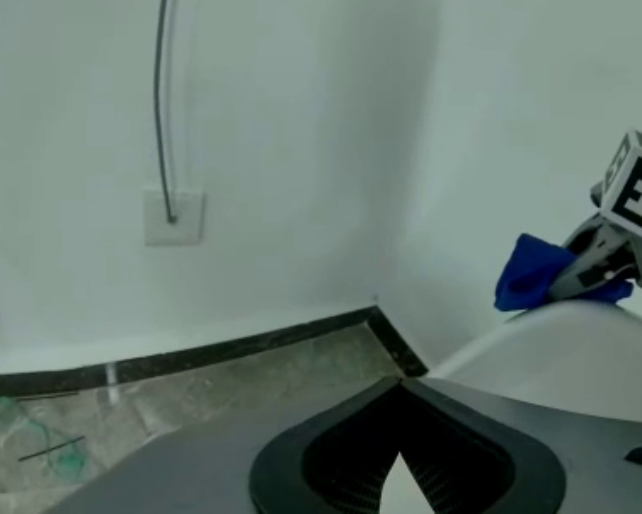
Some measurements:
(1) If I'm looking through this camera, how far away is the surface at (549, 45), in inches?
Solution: 12.1 inches or so.
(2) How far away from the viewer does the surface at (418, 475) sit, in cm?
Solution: 8.4 centimeters, roughly.
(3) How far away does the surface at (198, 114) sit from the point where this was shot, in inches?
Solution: 12.4 inches or so.
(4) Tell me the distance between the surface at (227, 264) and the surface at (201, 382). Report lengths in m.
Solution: roughly 0.319 meters
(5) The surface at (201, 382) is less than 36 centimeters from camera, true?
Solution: No.
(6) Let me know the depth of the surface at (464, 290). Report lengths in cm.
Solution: I'd estimate 57.8 centimeters.
